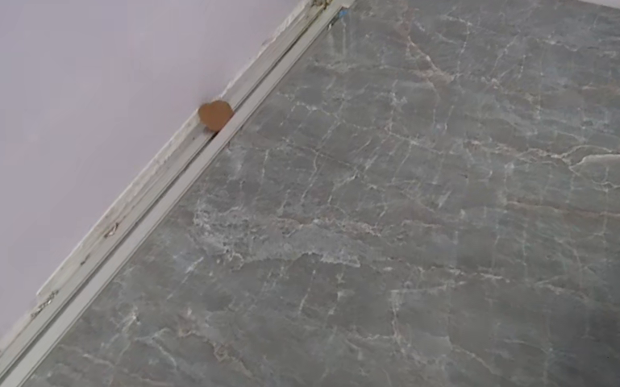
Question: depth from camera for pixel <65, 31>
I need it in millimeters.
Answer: around 309mm

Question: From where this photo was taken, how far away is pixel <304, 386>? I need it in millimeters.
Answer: around 232mm

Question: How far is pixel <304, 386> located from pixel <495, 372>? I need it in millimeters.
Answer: around 84mm

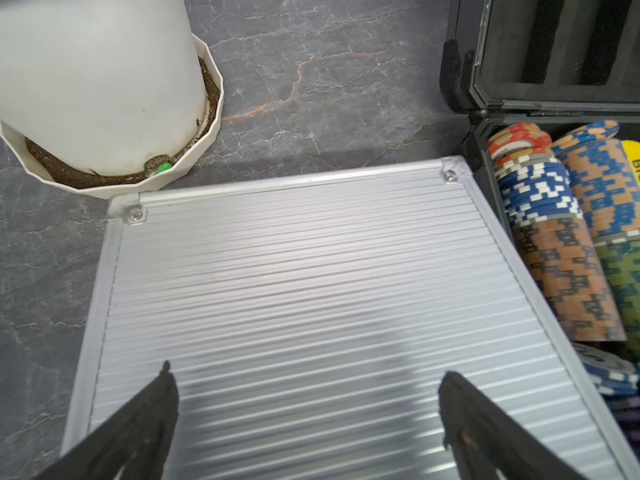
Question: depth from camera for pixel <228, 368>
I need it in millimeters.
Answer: around 131mm

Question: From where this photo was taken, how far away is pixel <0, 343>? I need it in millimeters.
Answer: around 162mm

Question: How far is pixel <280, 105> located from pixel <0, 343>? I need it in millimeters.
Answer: around 262mm

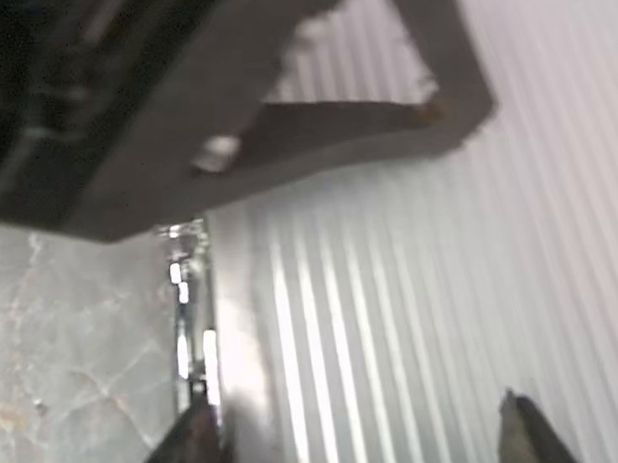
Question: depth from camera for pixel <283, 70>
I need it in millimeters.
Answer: around 67mm

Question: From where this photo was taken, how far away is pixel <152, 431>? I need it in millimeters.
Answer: around 162mm

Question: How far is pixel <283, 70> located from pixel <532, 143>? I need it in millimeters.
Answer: around 75mm

